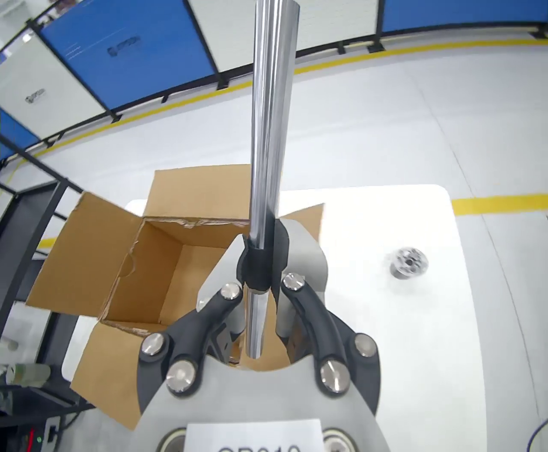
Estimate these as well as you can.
estimated 3D distance, the single open brown cardboard box seen at 188,192 to the white table seen at 407,342 (inches) = 20
depth to the single open brown cardboard box seen at 188,192 (inches) = 18
the white table seen at 407,342 z distance from camera (inches) = 15
